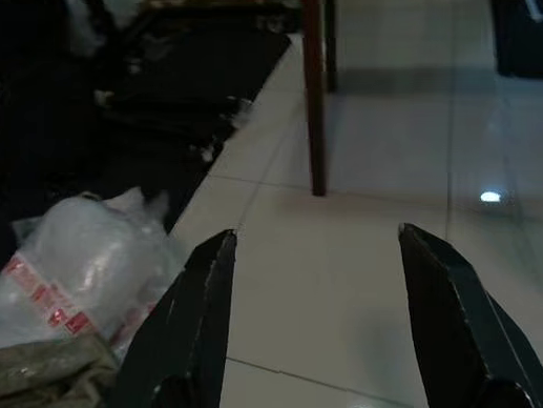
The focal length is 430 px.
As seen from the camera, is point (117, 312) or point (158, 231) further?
point (158, 231)

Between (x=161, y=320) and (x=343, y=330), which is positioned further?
(x=343, y=330)

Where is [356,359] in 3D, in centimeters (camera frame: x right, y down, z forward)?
(16.9, 30.7, 85.4)

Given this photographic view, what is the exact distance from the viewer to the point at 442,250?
0.089 metres

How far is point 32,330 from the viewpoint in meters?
0.737

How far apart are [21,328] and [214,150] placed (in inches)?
28.38

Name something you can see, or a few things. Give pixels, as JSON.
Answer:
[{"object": "clear plastic bag", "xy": [68, 262]}]

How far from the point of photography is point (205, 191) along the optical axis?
1210 mm

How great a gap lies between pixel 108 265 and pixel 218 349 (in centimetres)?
75.9

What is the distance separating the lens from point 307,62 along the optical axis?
90.9 cm

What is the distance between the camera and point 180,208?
1174mm

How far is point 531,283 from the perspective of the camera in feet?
2.909

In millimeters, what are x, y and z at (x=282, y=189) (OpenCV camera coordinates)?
(29, -40, 1183)

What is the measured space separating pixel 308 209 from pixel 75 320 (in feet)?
1.956

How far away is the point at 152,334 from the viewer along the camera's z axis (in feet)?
0.252

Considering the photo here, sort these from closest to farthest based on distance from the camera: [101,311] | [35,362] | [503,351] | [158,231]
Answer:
[503,351] → [35,362] → [101,311] → [158,231]

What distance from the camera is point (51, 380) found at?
0.554 m

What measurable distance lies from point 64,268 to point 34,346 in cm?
22.2
